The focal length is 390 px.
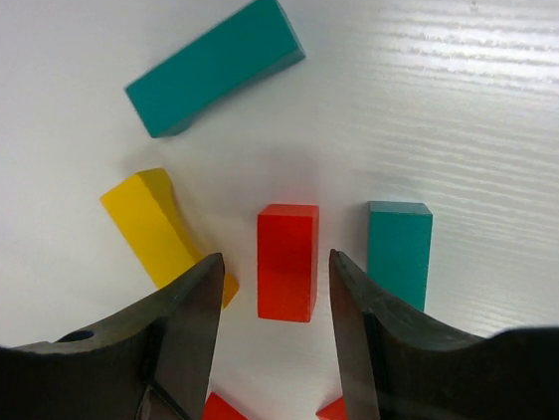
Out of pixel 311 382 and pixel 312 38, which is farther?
pixel 311 382

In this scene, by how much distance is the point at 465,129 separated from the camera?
169mm

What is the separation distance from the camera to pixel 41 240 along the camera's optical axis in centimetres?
22.6

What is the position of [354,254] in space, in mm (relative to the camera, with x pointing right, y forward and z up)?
(37, 191, -22)

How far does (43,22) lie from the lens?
198 millimetres

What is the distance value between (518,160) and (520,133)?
0.038 feet

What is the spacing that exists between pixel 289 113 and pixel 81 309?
0.165m

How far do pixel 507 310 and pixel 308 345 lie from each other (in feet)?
0.325

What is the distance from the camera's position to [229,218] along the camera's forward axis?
200mm

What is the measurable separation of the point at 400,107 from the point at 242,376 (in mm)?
164

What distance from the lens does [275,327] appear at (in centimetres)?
20.8

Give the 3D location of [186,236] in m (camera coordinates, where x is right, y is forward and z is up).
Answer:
(-0.044, 0.189, -0.013)

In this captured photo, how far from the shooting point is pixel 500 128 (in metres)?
0.166

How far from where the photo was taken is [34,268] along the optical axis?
23.1 centimetres

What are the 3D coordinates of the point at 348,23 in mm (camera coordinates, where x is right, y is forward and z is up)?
(30, 170, 81)

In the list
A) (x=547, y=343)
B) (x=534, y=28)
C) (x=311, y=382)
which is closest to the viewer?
(x=547, y=343)

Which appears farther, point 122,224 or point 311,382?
point 311,382

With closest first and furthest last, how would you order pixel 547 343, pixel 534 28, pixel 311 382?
pixel 547 343 → pixel 534 28 → pixel 311 382

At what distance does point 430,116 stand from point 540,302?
10.1 centimetres

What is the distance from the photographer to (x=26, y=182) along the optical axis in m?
0.220

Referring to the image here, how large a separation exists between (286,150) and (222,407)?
14.7 centimetres

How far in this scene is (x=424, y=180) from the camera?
0.581 feet

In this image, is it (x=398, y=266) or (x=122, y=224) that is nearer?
(x=398, y=266)
